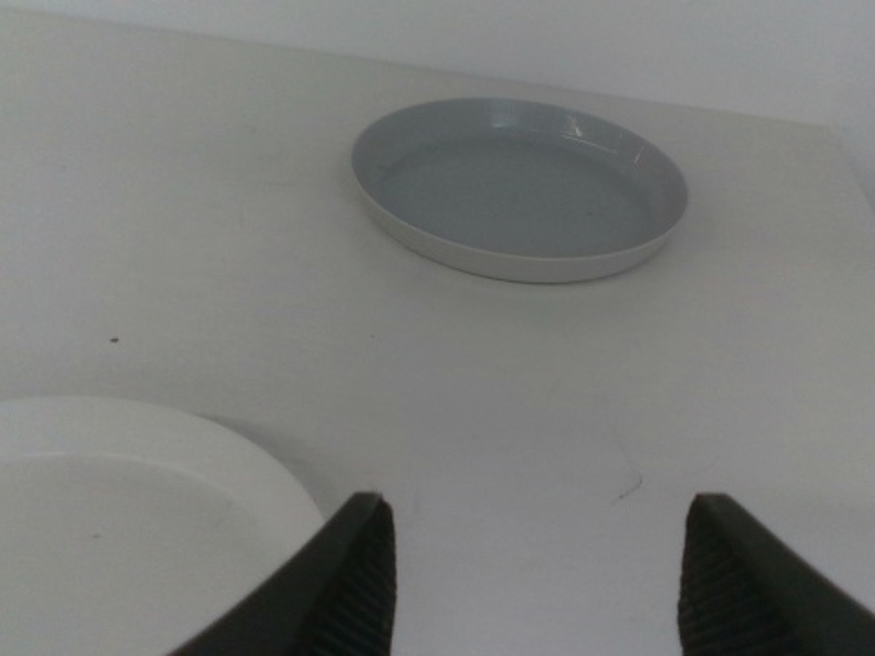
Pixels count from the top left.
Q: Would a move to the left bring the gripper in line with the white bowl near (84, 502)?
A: Yes
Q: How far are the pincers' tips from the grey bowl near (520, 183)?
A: 15.2 in.
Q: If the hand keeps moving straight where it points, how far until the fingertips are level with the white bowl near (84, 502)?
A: 5.3 in or so.
